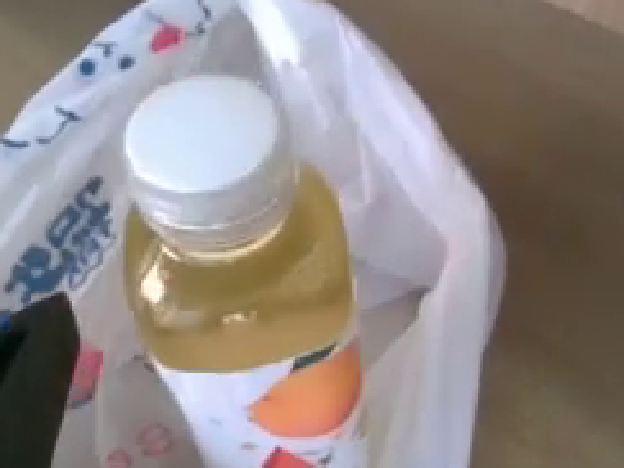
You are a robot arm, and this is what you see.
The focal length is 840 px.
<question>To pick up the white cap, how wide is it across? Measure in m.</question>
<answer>0.035</answer>
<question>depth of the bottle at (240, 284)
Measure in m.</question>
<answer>0.202</answer>
